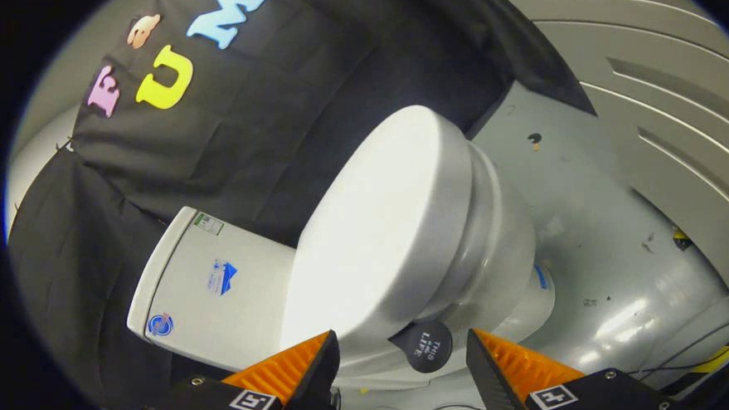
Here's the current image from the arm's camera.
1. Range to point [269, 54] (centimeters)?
79.3 cm.
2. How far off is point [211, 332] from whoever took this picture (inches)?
13.1 in.
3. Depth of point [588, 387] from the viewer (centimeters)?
4.7 cm.
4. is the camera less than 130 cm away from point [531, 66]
Yes.
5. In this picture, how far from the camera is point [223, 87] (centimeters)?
84.4 cm.
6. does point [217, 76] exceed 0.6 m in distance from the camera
Yes.
